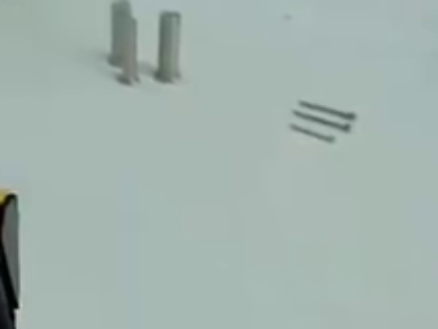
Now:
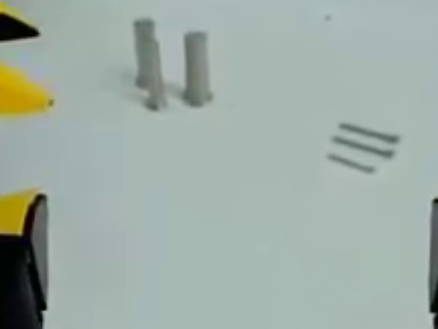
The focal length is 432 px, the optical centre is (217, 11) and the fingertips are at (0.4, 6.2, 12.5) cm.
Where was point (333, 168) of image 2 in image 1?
[294, 139]
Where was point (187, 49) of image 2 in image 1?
[161, 29]
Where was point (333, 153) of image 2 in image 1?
[294, 124]
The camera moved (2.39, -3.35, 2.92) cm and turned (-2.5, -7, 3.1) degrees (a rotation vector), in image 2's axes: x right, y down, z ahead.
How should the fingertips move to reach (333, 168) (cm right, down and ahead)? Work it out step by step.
In image 1: (294, 139)
Lens distortion: too large to triangulate
Depth ≈ 29.5 cm
Right of the camera ≈ 8.5 cm
Down from the camera ≈ 11.6 cm
From the fingertips = (right, down, depth) - fingertips = (8.5, 11.6, 29.5) - (0.4, 6.2, 12.5) = (8.1, 5.4, 17.0) cm
Between the fingers? no
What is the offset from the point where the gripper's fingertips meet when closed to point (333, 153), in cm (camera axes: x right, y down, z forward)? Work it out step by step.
In image 1: (294, 124)
Lens distortion: too large to triangulate
Depth ≈ 31.1 cm
Right of the camera ≈ 8.9 cm
Down from the camera ≈ 10.9 cm
From the fingertips = (right, down, depth) - fingertips = (8.9, 10.9, 31.1) - (0.4, 6.2, 12.5) = (8.5, 4.7, 18.6) cm
Between the fingers? no
